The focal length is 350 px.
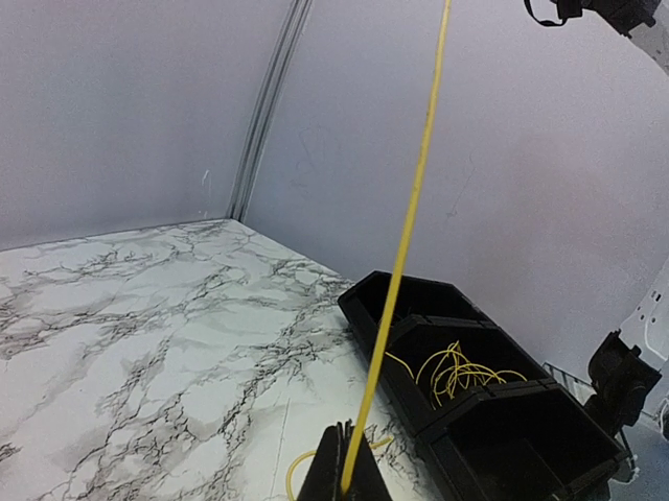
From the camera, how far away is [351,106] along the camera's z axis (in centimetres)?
64.6

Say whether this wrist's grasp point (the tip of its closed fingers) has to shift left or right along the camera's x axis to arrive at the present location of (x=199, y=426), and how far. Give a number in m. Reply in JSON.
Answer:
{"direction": "left", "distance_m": 0.115}

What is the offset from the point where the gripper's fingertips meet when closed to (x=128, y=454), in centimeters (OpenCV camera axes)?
(-15.4, 8.9, 10.2)

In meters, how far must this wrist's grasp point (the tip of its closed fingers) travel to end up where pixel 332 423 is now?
0.231

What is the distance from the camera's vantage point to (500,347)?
0.404 metres

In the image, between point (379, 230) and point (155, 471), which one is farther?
point (379, 230)

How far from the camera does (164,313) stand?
1.203 feet

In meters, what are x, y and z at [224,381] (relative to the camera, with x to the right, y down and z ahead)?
(-0.109, 0.116, 0.305)

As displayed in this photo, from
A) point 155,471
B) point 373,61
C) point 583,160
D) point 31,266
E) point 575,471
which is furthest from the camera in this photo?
point 373,61

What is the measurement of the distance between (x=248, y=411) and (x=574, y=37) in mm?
719

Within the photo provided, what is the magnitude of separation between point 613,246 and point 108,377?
0.703 meters

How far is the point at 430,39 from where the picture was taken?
21.76 inches

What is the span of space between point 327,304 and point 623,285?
503 mm

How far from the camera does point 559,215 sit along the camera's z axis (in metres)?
0.506

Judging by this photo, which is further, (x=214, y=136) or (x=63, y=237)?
(x=214, y=136)

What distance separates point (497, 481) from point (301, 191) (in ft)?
2.032

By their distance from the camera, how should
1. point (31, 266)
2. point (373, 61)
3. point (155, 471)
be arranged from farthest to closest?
point (373, 61) > point (31, 266) > point (155, 471)

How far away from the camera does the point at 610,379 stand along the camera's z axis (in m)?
0.303

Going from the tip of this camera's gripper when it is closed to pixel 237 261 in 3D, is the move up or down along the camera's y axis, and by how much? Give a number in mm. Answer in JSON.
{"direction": "up", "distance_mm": 47}

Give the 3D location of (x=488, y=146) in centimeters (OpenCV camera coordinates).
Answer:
(25.1, -18.9, 54.4)

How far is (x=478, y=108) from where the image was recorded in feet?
1.773

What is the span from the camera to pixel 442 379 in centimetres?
38.5

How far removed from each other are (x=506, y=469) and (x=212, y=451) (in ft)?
0.912

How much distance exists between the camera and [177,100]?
53.0 cm

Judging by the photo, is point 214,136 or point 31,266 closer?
point 31,266

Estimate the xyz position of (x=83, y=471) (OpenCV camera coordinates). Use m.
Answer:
(-0.175, 0.145, 0.165)

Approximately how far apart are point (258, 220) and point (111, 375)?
1.844 feet
